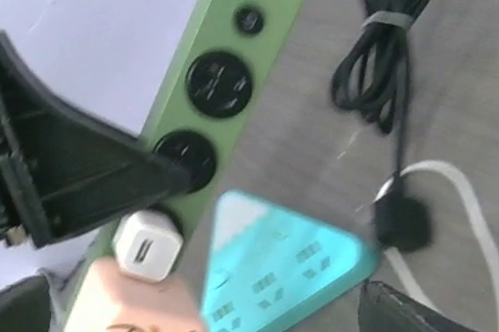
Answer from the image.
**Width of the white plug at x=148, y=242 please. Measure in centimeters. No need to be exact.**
4

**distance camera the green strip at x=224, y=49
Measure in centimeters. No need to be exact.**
28

